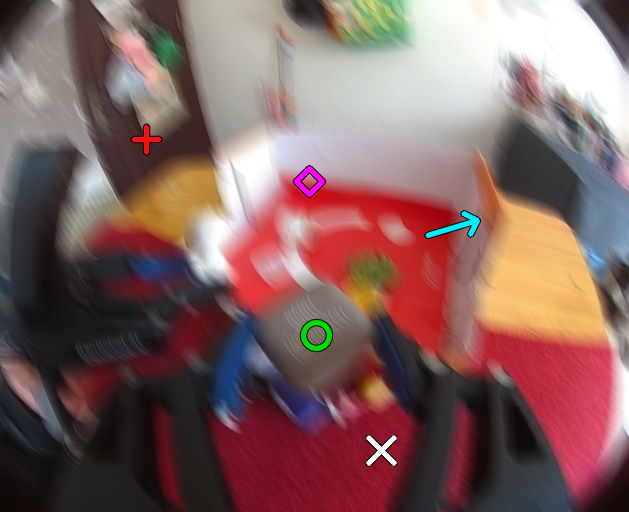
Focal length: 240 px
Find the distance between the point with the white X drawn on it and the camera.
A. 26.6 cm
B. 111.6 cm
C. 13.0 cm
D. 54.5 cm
C

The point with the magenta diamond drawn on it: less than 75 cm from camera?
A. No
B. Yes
B

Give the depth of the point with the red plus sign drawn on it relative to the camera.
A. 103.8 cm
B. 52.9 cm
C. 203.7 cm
A

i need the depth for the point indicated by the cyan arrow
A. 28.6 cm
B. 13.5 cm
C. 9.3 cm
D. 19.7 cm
D

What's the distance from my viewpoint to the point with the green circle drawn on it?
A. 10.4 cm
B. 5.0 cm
A

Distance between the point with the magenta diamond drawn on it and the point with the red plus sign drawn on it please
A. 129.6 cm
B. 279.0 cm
A

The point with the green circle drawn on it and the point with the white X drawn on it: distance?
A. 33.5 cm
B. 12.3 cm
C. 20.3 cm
B

